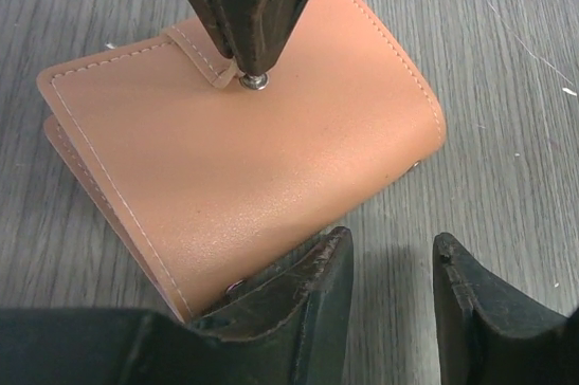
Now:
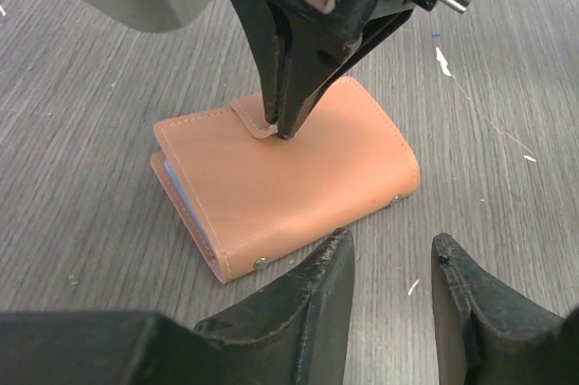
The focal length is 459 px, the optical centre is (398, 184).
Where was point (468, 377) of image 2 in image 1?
on the gripper
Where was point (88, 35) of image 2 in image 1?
out of view
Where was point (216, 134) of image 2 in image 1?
[145, 89]
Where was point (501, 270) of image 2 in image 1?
[543, 249]
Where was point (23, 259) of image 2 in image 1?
out of view
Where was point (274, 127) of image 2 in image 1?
[235, 67]
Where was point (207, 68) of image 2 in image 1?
out of view
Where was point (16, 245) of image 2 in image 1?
out of view
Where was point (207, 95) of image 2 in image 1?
[127, 12]
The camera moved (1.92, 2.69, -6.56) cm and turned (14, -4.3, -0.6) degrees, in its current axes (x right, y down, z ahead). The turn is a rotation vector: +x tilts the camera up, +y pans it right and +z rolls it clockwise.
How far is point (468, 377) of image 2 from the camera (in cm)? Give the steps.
Same point in image 1: it moves with the camera, so can't triangulate
Estimated depth ≈ 6.7 cm
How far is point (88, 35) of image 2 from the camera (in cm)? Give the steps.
Same point in image 1: out of view, so can't triangulate
Estimated depth ≈ 23.5 cm
